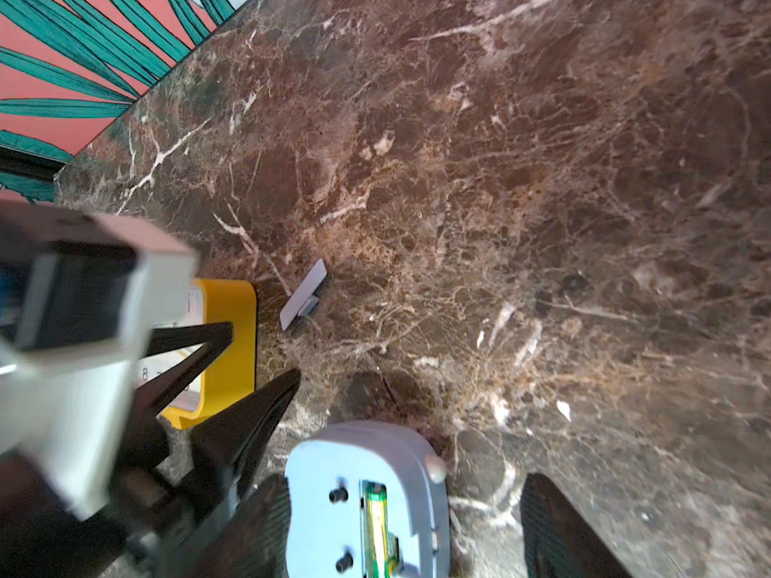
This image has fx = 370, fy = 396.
The forward distance from the fingertips along the approach axis to the green-and-yellow battery is 0.048 metres.
The off-center distance of the small blue-grey battery cover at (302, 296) from the gripper centerline is 0.075 metres to the left.
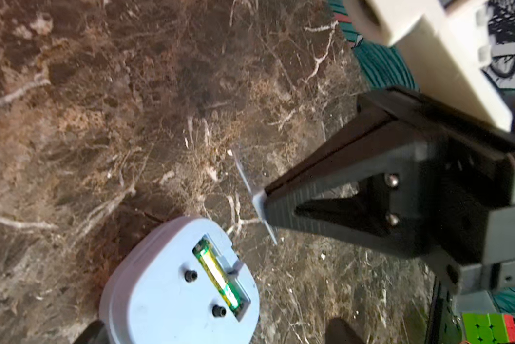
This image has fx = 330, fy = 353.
The forward distance from the fingertips along the approach axis to the battery at (219, 277) is 0.093 metres.
The off-center distance of the battery at (219, 277) from the gripper centerline is 0.003 metres to the right.
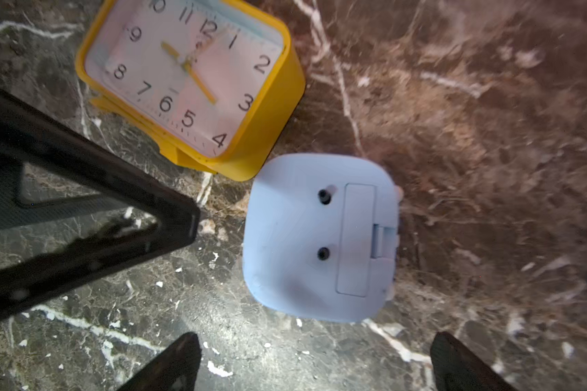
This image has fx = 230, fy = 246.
The forward distance from the fingertips along the approach axis to the blue alarm is 0.045 metres.
The off-center distance of the blue alarm from the gripper centerline is 0.002 metres to the right.
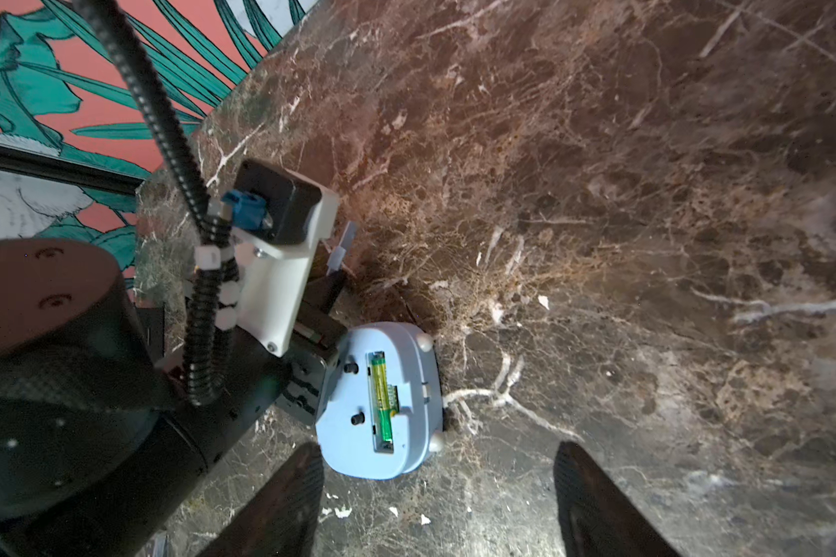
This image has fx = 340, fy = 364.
The forward distance from the fingertips along the approach axis to the seated green battery at (382, 398) is 0.088 metres.
The off-center distance of the seated green battery at (382, 398) from the gripper centerline is 0.033 metres to the left.
